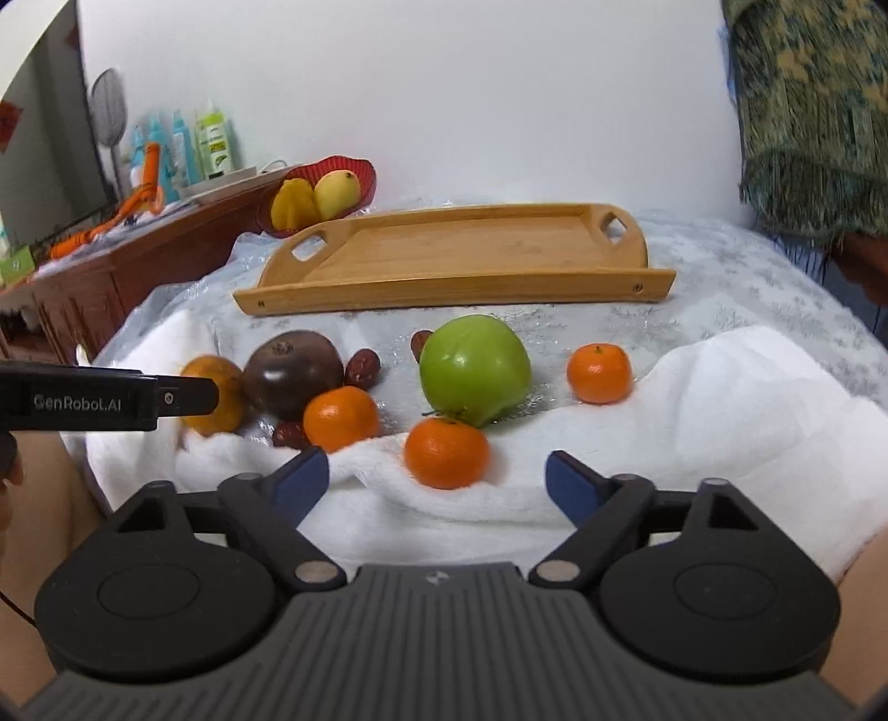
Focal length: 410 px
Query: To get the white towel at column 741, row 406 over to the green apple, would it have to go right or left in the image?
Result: Left
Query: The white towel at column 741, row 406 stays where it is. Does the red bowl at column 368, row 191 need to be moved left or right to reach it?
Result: Right
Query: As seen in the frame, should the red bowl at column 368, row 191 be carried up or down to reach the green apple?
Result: Down
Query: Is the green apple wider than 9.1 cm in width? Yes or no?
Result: No
